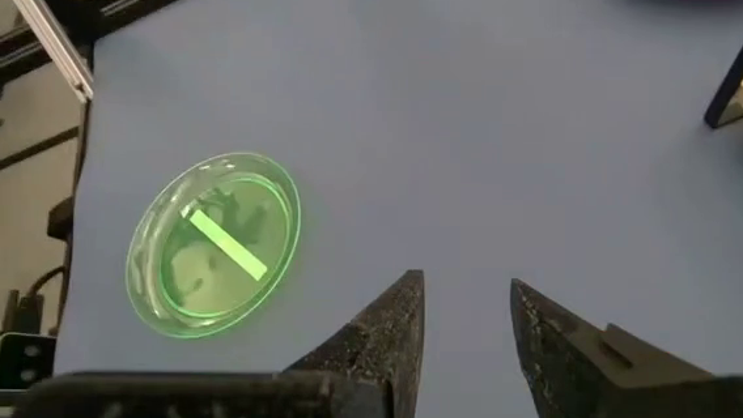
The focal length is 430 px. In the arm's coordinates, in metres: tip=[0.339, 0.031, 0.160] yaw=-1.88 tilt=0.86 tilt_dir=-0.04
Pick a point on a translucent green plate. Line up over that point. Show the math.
Translucent green plate: pixel (216, 235)
Going straight down, the gripper lands at: (519, 363)
Gap right in the image ~ -0.236 m
Gap up in the image ~ 0.107 m
Image right, in the arm's axes = (cos(yaw), sin(yaw)) = (cos(-1.88), sin(-1.88)) = (-0.304, -0.953)
Image up, in the arm's axes = (-sin(yaw), cos(yaw)) = (0.953, -0.304)
Move = gap right * image right + gap up * image up = -0.236 * (-0.304, -0.953) + 0.107 * (0.953, -0.304) = (0.174, 0.192) m
Target = tip + move = (0.339, 0.031) + (0.174, 0.192) = (0.513, 0.223) m
Distance to move = sqrt(0.174**2 + 0.192**2) = 0.259 m
Lined up before the move (within 0.02 m)? 0.259 >= 0.02, so no
